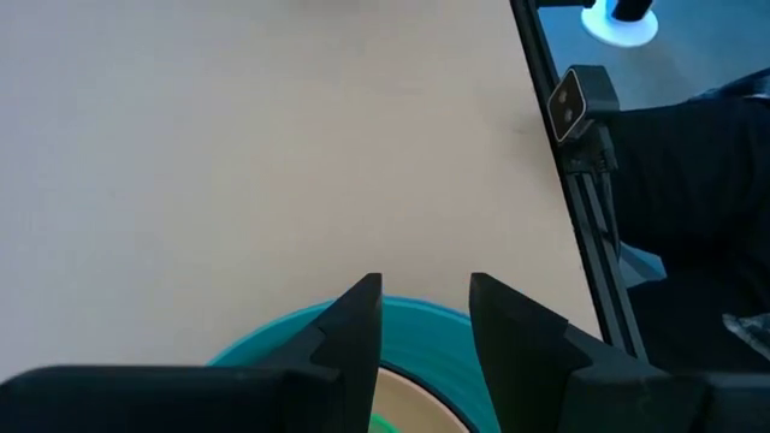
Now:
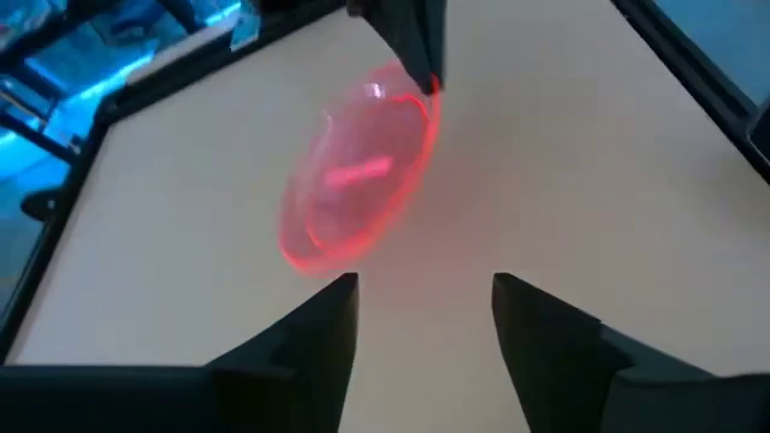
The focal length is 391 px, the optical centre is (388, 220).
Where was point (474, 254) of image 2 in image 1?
[325, 142]
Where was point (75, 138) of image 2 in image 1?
out of view
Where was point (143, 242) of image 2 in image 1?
out of view
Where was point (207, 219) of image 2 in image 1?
[54, 45]
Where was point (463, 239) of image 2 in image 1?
[320, 129]
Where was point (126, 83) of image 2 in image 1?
out of view
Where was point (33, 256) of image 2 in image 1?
out of view
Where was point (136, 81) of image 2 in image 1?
out of view
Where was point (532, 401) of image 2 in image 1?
on the gripper
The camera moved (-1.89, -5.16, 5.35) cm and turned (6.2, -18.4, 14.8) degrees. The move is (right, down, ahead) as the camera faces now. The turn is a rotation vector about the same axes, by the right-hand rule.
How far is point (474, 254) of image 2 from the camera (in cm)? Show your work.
Match in image 1: (325, 142)
Lens distortion: small
Corrected for the turn = (325, 142) rotated by (-6.2, 18.4, -14.8) degrees = (438, 188)
Parallax in y = 188 - 254 = -66 px
Pixels from centre = 188 - 220 = -32 px
Depth = (focal length * move down - pixels from centre * move ahead) / parallax = (391 * (-5.16) - (-32) * 5.35) / (-66) = (-2017.56 - (-171.2)) / (-66) = -1846.36 / (-66) = 28.0 cm
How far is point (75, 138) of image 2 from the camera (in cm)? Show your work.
Match in image 1: out of view, so can't triangulate
Estimated depth ~ 288.0 cm
